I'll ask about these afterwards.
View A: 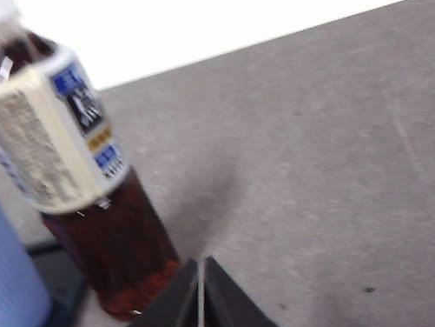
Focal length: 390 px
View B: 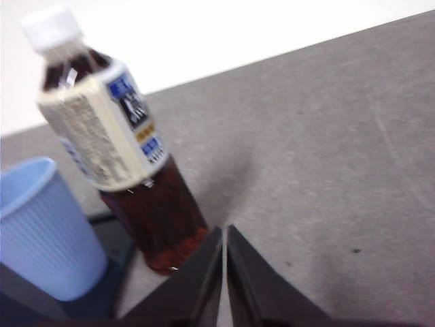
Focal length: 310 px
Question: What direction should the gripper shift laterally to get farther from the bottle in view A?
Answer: right

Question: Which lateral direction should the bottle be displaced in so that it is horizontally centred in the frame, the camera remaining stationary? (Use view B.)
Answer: right

